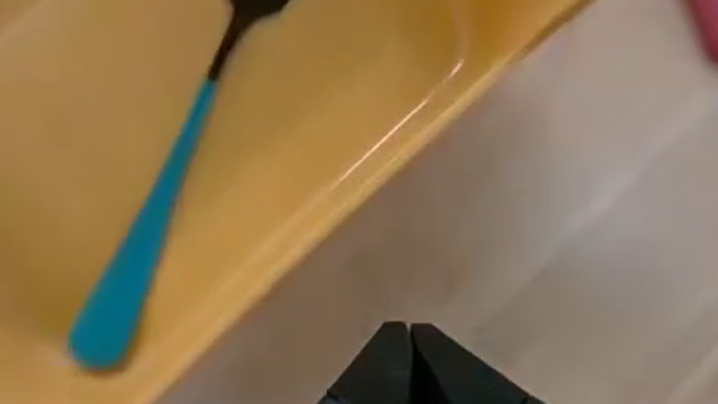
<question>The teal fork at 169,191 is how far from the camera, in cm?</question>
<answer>18.6 centimetres</answer>
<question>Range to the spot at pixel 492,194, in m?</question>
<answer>0.190 metres</answer>
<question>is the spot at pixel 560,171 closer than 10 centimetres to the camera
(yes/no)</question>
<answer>no</answer>
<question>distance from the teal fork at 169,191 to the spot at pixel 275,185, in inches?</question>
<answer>1.3 inches</answer>
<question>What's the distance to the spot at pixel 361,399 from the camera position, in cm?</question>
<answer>7.1 centimetres</answer>
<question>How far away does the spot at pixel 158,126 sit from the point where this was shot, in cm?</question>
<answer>18.9 centimetres</answer>
